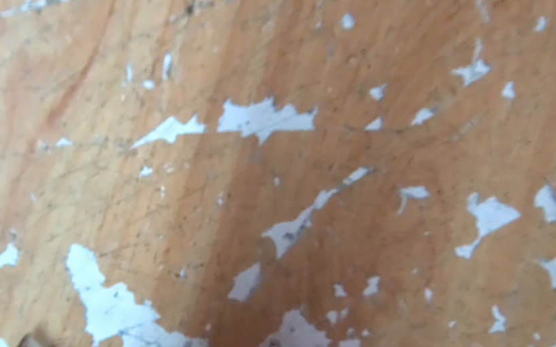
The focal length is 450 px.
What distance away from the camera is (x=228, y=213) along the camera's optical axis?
0.321 ft

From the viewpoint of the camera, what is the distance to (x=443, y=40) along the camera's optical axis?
0.117 meters

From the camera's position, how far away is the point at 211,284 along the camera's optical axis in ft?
0.317

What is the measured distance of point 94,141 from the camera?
0.279 feet

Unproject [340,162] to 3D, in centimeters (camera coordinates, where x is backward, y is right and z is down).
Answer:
(-10.8, 1.2, -0.2)

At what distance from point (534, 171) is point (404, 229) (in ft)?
0.114

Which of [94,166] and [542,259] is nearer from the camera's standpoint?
[94,166]

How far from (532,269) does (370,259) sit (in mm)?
44

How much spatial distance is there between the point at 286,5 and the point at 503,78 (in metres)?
0.054

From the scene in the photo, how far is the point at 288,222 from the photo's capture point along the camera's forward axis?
0.104m

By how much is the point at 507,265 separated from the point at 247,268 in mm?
66

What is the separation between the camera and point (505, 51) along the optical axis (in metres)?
0.124

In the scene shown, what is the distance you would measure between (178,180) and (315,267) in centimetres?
3.7

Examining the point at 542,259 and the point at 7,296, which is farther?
the point at 542,259

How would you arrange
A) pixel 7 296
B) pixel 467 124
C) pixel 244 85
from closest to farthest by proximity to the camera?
pixel 7 296 < pixel 244 85 < pixel 467 124

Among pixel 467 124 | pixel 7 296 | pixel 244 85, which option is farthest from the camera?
pixel 467 124

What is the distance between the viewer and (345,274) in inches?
4.34

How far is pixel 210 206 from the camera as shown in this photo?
96mm

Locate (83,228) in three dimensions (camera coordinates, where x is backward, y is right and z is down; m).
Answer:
(-0.084, -0.039, 0.010)

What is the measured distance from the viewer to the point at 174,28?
91 mm

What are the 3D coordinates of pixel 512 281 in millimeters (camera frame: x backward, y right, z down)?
(-129, 54, 26)

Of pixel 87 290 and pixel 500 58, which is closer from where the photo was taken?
pixel 87 290

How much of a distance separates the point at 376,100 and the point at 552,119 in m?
0.045
